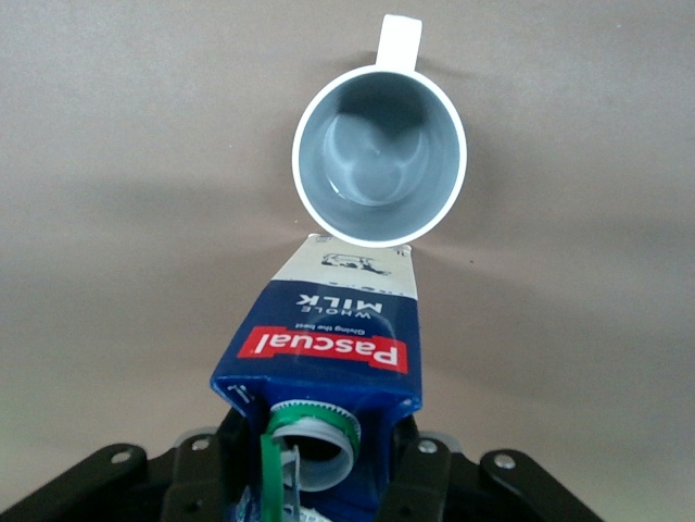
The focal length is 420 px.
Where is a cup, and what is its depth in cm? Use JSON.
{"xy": [380, 144], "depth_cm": 27.7}
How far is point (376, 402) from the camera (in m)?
0.131
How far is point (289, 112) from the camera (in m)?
0.280
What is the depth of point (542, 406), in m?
0.335
